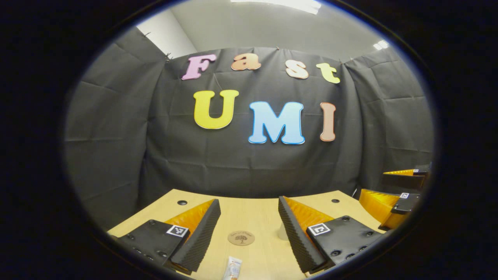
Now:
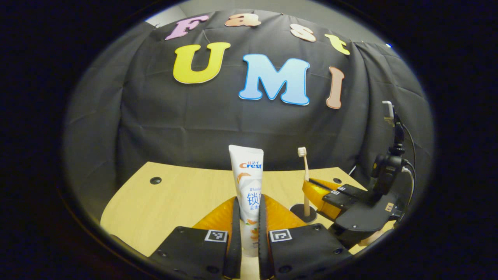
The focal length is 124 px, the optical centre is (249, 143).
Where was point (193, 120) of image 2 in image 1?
[212, 159]
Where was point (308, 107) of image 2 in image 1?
[304, 144]
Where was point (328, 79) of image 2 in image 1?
[320, 115]
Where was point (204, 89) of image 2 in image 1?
[220, 133]
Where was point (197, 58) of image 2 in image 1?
[213, 105]
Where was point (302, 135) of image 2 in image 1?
[302, 168]
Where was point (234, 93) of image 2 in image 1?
[244, 138]
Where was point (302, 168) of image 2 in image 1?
[305, 194]
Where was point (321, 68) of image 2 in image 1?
[314, 106]
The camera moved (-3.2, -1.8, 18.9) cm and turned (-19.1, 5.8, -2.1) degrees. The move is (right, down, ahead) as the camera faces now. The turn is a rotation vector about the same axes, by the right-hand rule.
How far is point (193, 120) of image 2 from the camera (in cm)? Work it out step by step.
Match in image 1: (212, 159)
Lens distortion: too large to triangulate
Estimated depth ≈ 67.5 cm
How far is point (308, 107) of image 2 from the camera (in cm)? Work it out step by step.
Match in image 1: (304, 144)
Lens distortion: too large to triangulate
Estimated depth ≈ 71.2 cm
